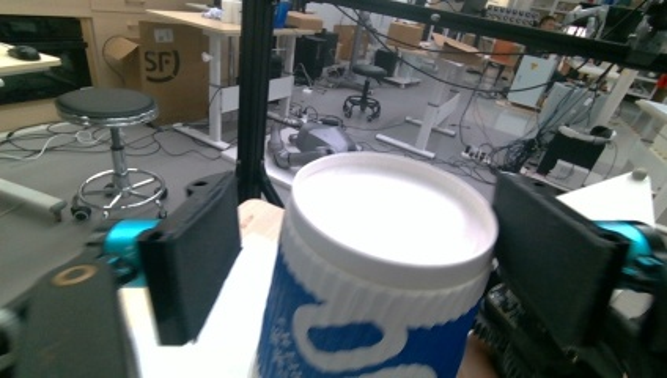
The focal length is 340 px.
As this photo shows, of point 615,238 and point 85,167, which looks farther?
point 85,167

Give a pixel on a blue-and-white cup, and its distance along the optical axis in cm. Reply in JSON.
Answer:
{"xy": [370, 331], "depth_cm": 7.7}

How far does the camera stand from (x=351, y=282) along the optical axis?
0.244 ft

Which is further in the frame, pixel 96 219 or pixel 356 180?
pixel 96 219

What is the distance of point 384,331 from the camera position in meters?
0.077

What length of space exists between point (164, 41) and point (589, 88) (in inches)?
114.00

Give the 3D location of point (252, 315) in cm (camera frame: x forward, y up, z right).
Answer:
(42.3, -15.7, -10.1)

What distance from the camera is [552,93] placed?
260.9 centimetres

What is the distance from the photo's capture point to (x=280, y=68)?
2.658m

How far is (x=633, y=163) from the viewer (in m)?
2.610

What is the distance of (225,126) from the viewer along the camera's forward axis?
7.961ft

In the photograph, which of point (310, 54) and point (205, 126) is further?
point (310, 54)

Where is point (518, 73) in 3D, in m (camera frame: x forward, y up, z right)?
(4.694, 1.597, 2.553)

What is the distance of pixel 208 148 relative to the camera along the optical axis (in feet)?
7.116

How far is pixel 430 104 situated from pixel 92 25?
2.300m

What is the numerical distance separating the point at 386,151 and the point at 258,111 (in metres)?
1.492

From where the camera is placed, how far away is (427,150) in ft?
9.104

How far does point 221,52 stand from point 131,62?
0.658 m
